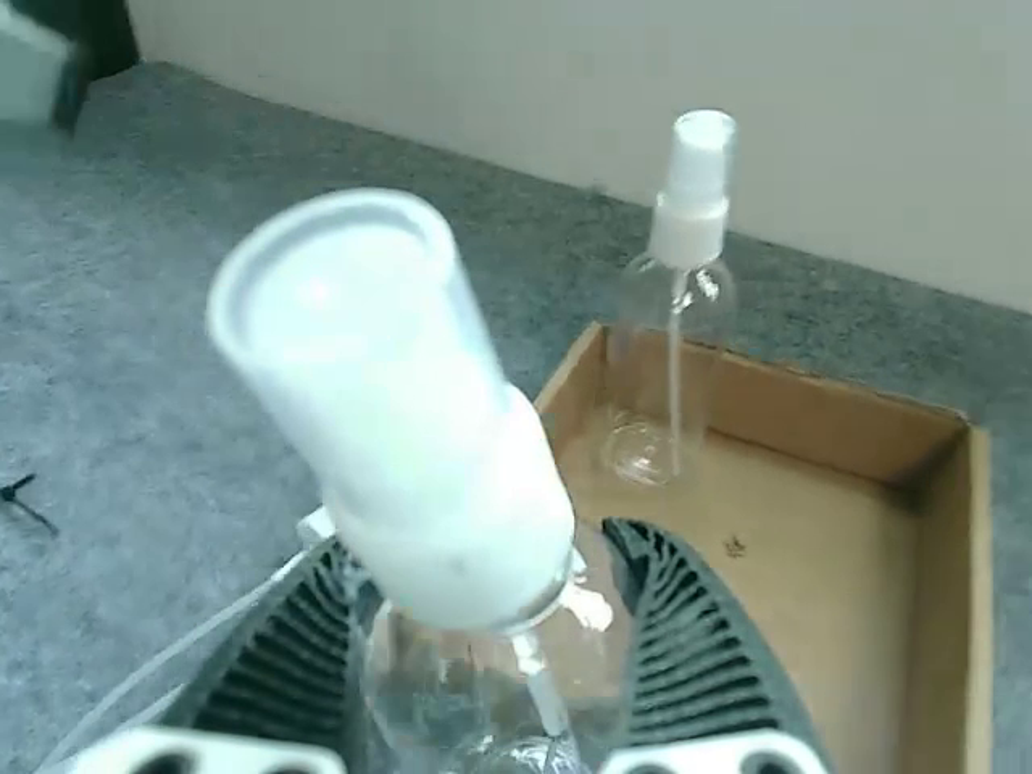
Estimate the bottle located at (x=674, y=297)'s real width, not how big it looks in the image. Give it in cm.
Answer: 4.0
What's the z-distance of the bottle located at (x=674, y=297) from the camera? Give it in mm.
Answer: 237
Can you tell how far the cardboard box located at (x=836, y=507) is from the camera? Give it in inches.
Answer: 11.3
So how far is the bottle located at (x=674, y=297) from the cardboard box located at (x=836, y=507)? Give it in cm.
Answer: 11.6
